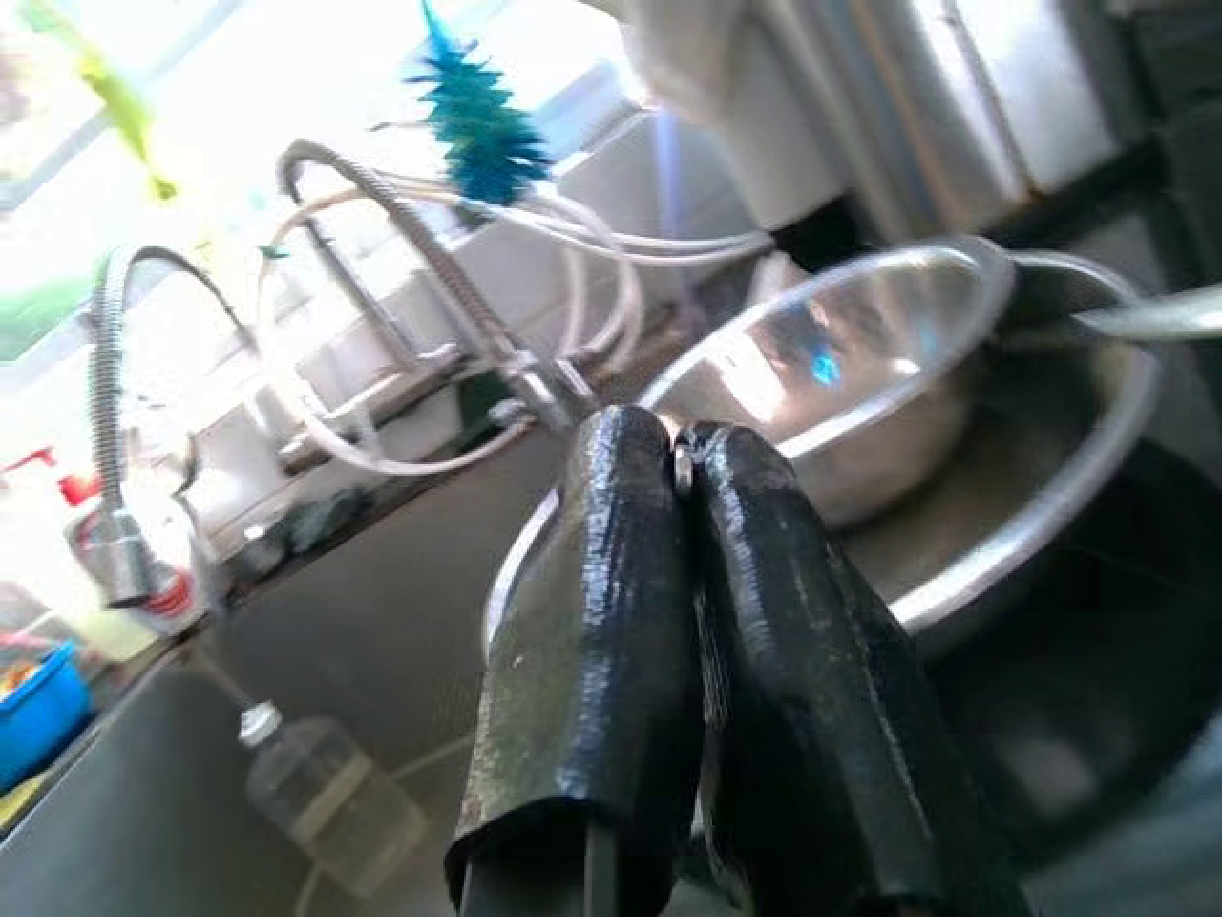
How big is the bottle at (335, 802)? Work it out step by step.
Actual span ≈ 17.0 cm
Edges: (243, 716), (398, 861)
Span in the image = sqrt((398 - 243)^2 + (861 - 716)^2) = 212 px
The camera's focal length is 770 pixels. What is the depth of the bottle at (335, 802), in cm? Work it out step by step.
Distance = focal length * actual span / span in the image = 770 * 17.0 / 212 = 61.7 cm
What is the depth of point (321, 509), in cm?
62.5
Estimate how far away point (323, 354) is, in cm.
61.6
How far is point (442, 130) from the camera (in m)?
0.411
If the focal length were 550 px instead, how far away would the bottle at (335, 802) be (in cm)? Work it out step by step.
Distance = focal length * actual span / span in the image = 550 * 17.0 / 212 = 44.1 cm
